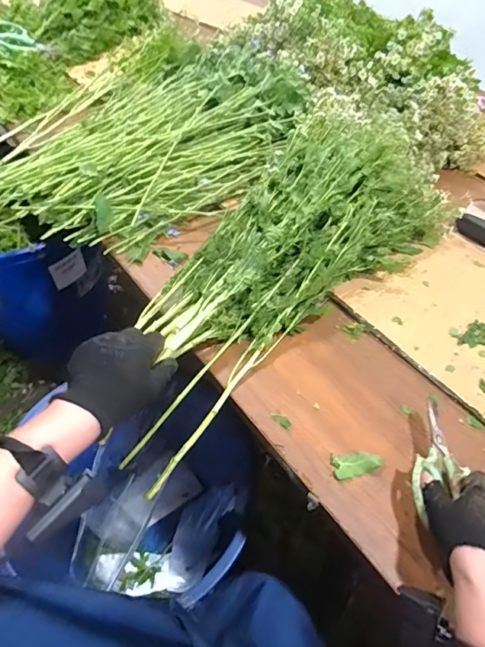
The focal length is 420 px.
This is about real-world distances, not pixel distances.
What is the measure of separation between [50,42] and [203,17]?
0.627 metres

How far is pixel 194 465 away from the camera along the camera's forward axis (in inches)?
45.07

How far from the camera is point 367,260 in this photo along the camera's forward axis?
68.4cm

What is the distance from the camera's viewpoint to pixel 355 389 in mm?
584

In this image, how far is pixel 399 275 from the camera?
72.9cm

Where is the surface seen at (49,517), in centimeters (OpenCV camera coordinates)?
(-17.3, 17.5, 38.2)

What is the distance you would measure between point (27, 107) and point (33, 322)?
61.4 cm

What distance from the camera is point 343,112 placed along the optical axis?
81.3 cm

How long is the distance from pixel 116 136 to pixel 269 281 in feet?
1.534

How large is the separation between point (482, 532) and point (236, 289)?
0.376 m

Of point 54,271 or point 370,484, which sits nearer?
point 370,484

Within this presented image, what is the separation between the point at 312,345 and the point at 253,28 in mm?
825

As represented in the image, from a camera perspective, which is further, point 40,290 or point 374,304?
point 40,290

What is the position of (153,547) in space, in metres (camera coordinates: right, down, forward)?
(-0.240, 0.605, 1.148)

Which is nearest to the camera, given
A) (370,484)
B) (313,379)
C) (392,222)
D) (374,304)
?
(370,484)

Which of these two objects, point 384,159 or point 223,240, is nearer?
point 223,240

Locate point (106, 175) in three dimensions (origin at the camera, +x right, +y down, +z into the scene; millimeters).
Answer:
(-242, -264, 756)

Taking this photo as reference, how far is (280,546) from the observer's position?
3.721 ft

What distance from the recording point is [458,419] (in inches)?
22.18

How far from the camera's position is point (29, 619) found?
0.541 m

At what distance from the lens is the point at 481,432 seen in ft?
1.821

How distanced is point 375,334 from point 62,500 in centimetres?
46.8

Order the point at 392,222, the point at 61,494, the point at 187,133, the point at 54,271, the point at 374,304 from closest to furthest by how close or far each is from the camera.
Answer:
the point at 61,494 < the point at 374,304 < the point at 392,222 < the point at 187,133 < the point at 54,271
